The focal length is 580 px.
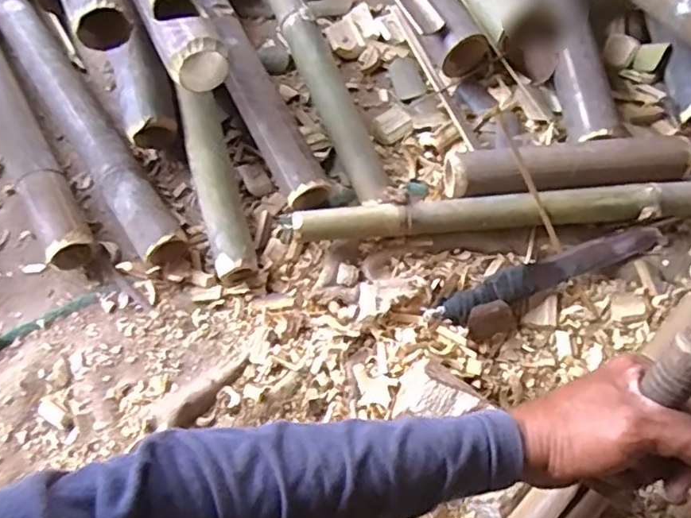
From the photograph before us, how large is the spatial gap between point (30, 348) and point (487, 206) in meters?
0.524

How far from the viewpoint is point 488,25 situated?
2.378ft

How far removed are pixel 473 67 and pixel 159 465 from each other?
0.623 metres

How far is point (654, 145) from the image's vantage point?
2.071 feet

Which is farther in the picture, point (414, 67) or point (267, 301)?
point (414, 67)

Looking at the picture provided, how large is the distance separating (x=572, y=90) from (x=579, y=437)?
0.482 meters

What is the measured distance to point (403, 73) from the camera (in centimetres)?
77.0

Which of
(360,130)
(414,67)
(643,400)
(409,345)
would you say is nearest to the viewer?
(643,400)

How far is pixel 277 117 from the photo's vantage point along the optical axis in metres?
0.678

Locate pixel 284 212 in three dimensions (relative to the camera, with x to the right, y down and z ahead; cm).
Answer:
(-7.4, -5.6, 69.5)

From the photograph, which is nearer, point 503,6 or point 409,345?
point 409,345

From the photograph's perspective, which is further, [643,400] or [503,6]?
[503,6]

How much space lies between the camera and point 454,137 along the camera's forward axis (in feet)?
2.350

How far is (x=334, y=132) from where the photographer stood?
687 millimetres

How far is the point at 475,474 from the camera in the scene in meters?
0.353

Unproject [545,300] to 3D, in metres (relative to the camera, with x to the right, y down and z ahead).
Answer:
(0.219, 0.046, 0.632)

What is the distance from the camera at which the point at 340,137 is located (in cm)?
68.5

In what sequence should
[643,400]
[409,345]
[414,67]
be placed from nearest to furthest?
[643,400]
[409,345]
[414,67]

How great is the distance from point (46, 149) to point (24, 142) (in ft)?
0.082

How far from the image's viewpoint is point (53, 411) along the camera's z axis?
0.605 meters

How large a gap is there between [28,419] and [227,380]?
210 mm

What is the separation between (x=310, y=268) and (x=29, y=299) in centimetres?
32.5

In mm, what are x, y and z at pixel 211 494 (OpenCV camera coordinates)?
(-69, 121, 298)
